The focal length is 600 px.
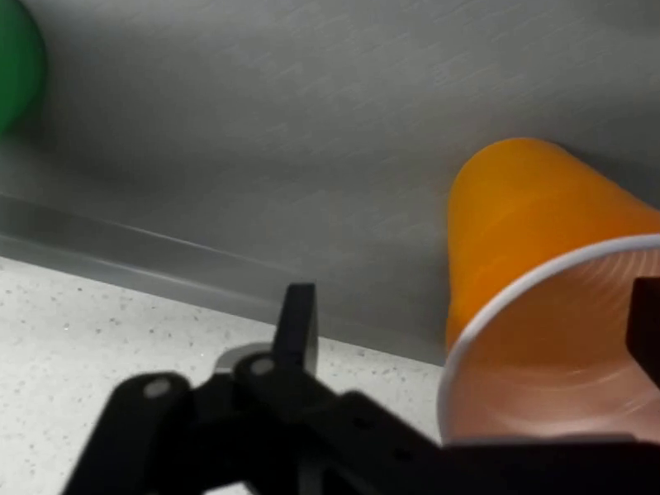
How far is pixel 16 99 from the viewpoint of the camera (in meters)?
0.213

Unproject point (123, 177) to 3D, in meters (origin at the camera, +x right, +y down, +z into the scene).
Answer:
(-0.085, -0.029, 0.252)

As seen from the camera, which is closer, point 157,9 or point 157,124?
point 157,9

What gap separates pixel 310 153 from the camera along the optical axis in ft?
0.803

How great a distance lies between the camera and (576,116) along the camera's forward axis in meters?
0.234

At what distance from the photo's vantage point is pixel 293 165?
24.7 cm

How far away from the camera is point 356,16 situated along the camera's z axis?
21.9 cm

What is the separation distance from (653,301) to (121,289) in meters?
0.222

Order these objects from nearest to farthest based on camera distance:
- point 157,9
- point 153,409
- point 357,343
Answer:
point 153,409 → point 157,9 → point 357,343

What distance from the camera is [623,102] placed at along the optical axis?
23.1 cm

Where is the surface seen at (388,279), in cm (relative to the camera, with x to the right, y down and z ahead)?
(2.7, 1.5, 27.2)

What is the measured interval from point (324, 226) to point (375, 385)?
0.309ft

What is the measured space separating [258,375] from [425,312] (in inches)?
6.93

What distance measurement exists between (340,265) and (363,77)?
0.275 ft

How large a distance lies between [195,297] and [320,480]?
179mm

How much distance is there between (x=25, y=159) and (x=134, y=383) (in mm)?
176

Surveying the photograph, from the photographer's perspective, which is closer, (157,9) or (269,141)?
(157,9)

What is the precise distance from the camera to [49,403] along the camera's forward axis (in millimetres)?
314

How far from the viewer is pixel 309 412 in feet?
0.311

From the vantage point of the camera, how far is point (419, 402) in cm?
31.0

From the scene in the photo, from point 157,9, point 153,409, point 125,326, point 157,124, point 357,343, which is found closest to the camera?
point 153,409

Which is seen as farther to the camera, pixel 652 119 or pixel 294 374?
pixel 652 119

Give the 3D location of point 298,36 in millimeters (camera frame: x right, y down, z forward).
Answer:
(-11, -78, 224)
